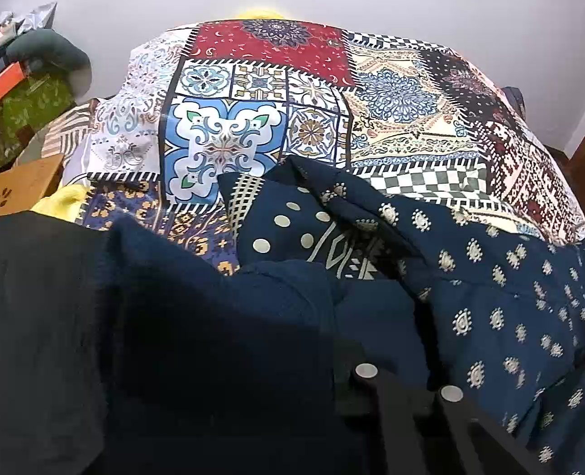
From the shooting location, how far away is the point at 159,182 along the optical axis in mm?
277

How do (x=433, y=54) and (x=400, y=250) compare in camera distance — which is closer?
(x=400, y=250)

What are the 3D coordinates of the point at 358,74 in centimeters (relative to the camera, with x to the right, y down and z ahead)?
(9.8, -25.3, 36.7)

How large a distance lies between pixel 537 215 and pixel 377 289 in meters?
0.330

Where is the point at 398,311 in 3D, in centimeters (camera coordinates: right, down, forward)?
(4.9, 3.4, 12.0)

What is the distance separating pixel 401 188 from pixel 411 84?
221 mm

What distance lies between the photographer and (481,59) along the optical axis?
0.887 meters

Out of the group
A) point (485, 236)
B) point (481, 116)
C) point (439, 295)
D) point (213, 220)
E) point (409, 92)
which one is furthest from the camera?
point (409, 92)

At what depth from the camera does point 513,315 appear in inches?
4.08

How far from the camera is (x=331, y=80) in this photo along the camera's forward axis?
349mm

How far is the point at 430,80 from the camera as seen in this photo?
36.5cm

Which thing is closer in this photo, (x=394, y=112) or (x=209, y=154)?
(x=209, y=154)

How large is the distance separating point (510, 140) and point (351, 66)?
0.265 meters

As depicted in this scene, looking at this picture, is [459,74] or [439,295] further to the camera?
[459,74]

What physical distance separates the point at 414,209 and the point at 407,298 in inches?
1.89

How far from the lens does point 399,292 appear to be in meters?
0.127

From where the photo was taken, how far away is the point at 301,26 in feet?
1.212

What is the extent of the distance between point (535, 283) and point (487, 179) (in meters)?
0.183

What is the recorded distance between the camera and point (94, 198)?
0.830 feet

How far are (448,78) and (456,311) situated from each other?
450mm

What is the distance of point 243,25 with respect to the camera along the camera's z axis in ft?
1.084

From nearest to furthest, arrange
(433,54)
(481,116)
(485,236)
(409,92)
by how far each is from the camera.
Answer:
(485,236), (481,116), (409,92), (433,54)

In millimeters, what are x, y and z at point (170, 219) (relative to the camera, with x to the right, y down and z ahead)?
(-135, -21, 286)
